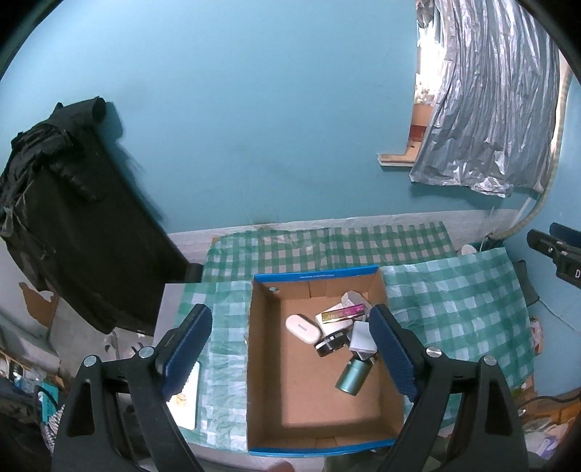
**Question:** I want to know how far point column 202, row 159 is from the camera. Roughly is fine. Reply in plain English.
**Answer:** In this image, the depth of point column 202, row 159 is roughly 720 millimetres.

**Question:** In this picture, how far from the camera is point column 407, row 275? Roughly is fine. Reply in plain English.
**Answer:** The range from the camera to point column 407, row 275 is 461 millimetres.

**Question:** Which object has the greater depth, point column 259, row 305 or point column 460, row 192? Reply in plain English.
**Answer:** For point column 259, row 305 versus point column 460, row 192, the deeper object is point column 460, row 192.

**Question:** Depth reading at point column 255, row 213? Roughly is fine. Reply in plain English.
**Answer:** The estimated depth of point column 255, row 213 from the camera is 952 millimetres.

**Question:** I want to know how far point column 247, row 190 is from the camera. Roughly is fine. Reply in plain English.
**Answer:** The camera depth at point column 247, row 190 is 845 millimetres.

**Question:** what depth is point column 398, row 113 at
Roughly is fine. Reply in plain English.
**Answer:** The estimated depth of point column 398, row 113 from the camera is 555 millimetres.

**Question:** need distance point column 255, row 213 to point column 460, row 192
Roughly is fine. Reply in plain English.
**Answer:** Point column 255, row 213 and point column 460, row 192 are 959 millimetres apart.

